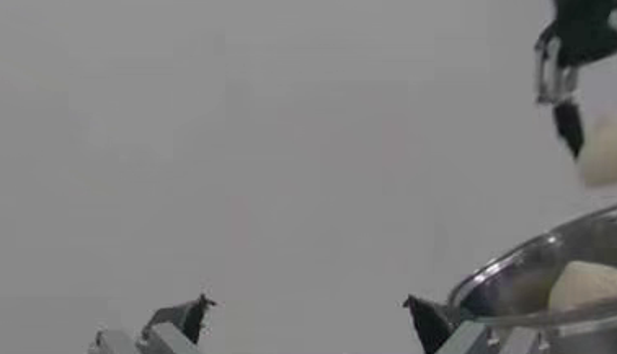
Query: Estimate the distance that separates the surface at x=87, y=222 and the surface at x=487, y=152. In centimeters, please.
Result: ~52.2 centimeters
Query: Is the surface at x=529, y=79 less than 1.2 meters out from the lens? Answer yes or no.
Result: Yes
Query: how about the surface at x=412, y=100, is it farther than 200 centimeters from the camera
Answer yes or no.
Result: No
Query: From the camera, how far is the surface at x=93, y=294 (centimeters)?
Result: ~66.2 centimeters
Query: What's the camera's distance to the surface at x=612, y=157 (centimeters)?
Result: ~40.1 centimeters
